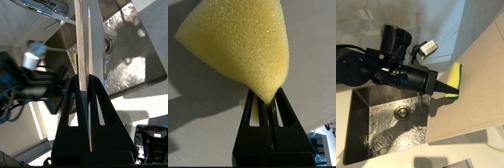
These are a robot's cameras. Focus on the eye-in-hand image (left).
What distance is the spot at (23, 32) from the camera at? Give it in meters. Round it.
The depth is 0.85 meters.

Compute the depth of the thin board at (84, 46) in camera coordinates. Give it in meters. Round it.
Maybe 0.12 meters.

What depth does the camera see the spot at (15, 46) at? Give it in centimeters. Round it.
Roughly 95 centimeters from the viewpoint.

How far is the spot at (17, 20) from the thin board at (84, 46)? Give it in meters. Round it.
Close to 0.76 meters.

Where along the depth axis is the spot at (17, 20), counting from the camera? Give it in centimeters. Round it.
It's roughly 73 centimeters from the lens.

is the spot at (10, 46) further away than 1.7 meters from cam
No.

